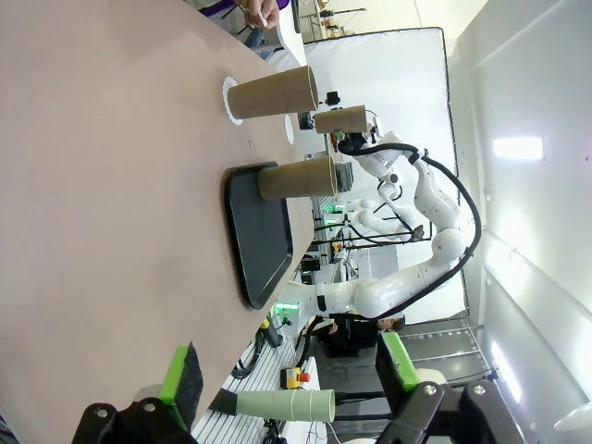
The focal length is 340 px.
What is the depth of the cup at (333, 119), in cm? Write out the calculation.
Physical size ≈ 15.4 cm
Opposite edges: (314, 120), (365, 118)
Apparent size = sqrt((365 - 314)^2 + (120 - 118)^2) = 51 px
Distance = focal length * physical size / apparent size = 340 * 15.4 / 51 = 102.7 cm
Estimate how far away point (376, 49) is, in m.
3.193
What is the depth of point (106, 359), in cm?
25.7
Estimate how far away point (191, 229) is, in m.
0.434
